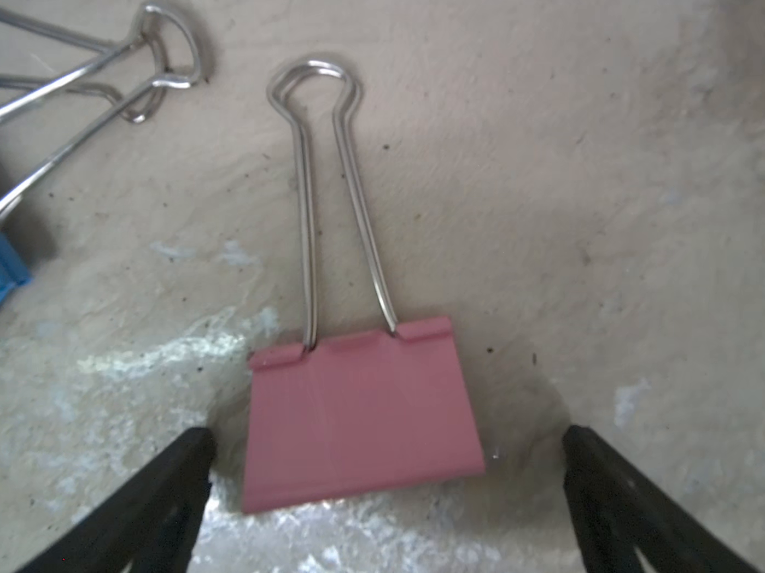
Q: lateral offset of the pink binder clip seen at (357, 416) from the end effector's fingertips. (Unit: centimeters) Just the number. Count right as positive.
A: -0.8
